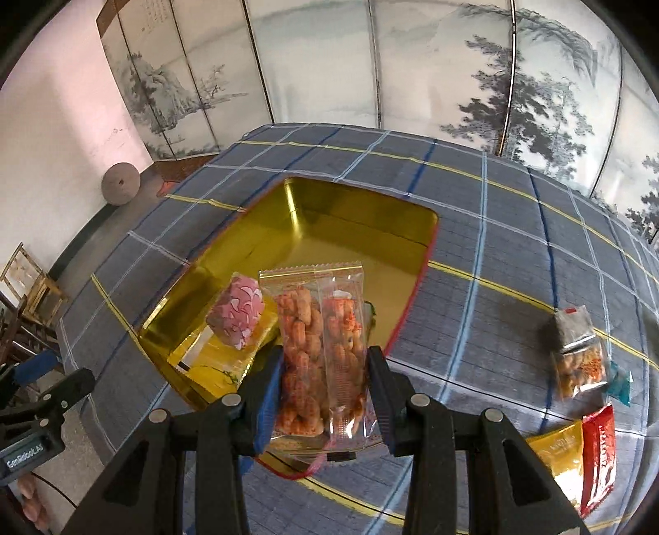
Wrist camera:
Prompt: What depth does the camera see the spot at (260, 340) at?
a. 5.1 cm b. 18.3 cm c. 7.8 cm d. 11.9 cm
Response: b

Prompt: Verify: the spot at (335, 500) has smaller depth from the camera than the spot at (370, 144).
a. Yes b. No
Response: a

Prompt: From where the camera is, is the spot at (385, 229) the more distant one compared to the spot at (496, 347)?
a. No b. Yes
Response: b

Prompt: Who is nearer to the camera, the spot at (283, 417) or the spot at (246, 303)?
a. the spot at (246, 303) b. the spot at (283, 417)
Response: b

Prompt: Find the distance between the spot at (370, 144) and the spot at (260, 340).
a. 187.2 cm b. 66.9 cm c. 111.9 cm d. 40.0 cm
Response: d

